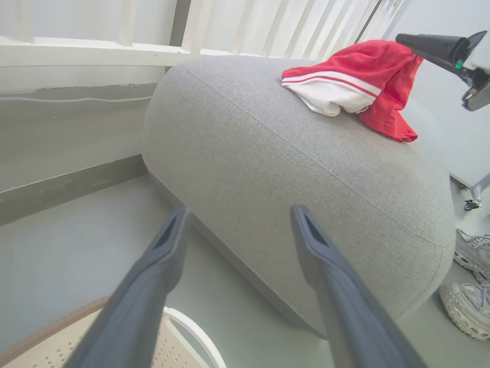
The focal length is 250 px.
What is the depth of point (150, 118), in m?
0.467
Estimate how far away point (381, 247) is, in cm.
31.5
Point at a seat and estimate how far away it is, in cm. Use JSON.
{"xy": [285, 163], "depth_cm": 35.2}
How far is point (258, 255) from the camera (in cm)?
41.1
